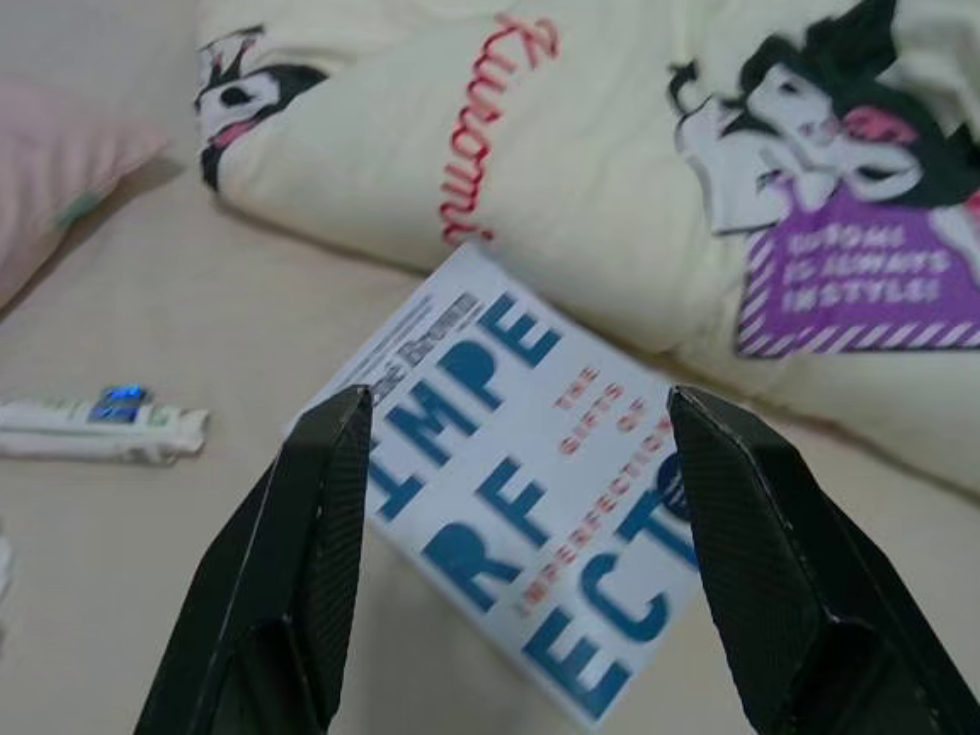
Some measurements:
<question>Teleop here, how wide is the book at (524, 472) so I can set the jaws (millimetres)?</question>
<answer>196 mm.</answer>
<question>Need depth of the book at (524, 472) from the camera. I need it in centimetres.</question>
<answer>33.4 cm.</answer>
